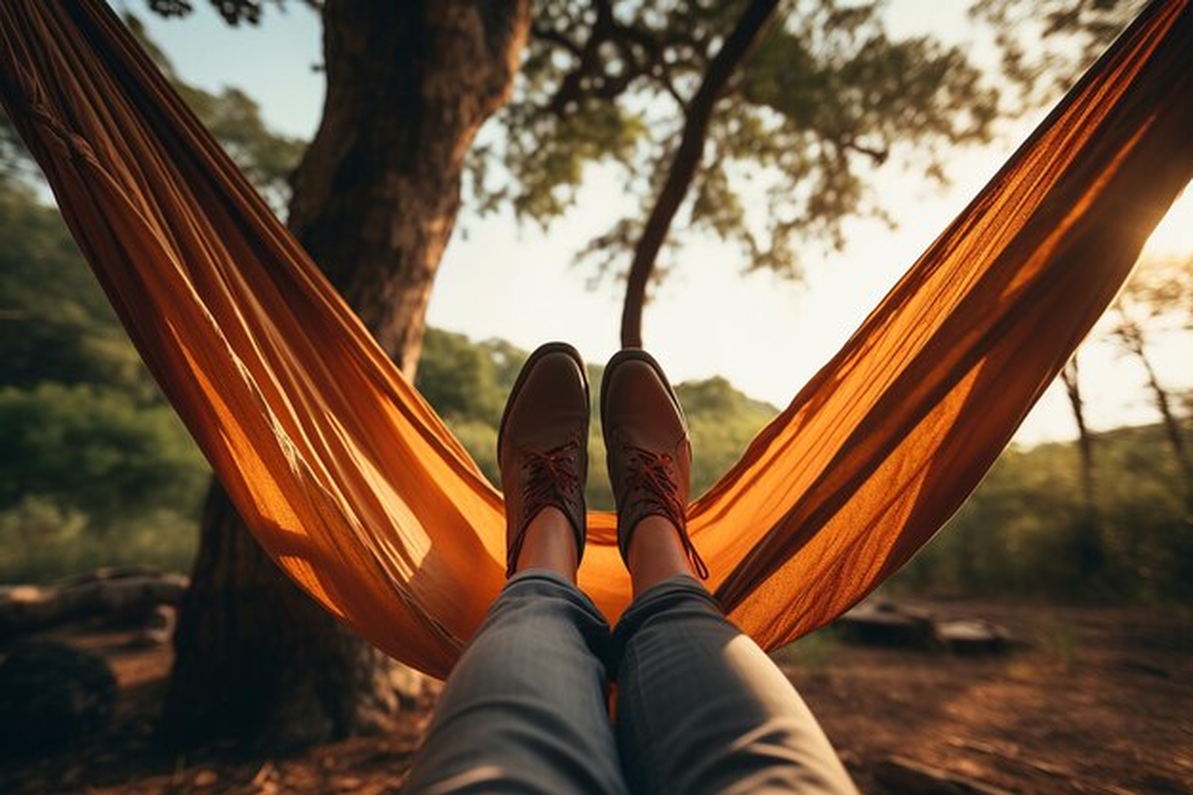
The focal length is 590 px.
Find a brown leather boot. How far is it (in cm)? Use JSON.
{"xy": [545, 445], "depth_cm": 61.6}
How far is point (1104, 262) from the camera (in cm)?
42.9
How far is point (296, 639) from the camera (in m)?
0.633
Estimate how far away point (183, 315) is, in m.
0.431
